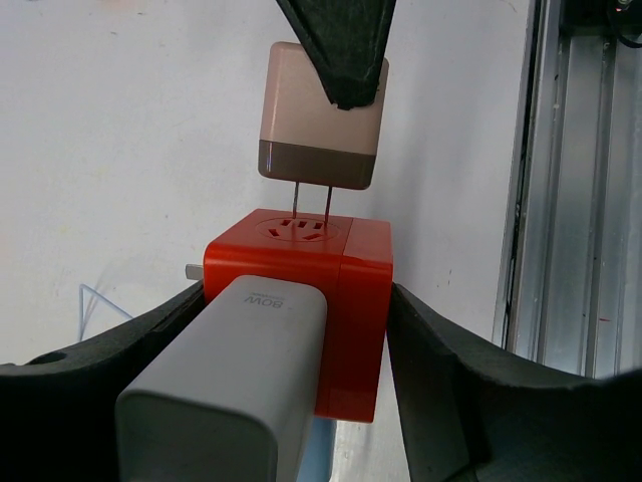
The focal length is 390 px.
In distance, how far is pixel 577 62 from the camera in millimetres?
288

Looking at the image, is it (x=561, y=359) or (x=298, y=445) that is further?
(x=561, y=359)

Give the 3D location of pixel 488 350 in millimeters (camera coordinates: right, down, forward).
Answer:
(36, 23, 84)

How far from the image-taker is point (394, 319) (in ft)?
0.42

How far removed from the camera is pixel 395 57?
327 millimetres

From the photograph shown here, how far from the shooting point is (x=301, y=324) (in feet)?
0.33

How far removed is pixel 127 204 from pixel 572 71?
38.9cm

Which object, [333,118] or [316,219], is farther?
[316,219]

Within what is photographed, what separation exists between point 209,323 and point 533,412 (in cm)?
6.9

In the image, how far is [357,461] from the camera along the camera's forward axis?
11.08 inches

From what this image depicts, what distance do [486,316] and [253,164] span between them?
0.733 feet

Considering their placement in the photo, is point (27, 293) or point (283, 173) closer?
point (283, 173)

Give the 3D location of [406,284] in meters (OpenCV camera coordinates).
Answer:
(0.065, 0.031, 0.294)

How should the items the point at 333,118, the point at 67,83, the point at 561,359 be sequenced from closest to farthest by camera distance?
the point at 333,118, the point at 561,359, the point at 67,83

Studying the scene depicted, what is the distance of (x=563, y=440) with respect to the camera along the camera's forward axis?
1.83 inches

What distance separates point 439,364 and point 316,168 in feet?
0.26

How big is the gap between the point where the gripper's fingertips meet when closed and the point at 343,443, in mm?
189

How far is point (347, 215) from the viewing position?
1.031 feet

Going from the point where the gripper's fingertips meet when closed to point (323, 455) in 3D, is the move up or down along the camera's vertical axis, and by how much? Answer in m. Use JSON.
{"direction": "down", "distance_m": 0.064}

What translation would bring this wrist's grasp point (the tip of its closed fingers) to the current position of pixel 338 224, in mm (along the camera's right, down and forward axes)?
(13, -25, 7)

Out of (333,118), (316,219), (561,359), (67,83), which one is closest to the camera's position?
(333,118)

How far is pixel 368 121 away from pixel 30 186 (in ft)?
1.38

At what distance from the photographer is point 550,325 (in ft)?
0.87

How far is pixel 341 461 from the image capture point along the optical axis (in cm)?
28.4

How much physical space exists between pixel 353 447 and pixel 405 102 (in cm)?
26.8

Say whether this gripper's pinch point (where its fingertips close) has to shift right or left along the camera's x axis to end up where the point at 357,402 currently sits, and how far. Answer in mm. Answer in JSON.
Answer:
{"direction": "right", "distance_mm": 19}

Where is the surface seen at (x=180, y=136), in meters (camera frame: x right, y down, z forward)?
(-0.131, -0.101, 0.368)
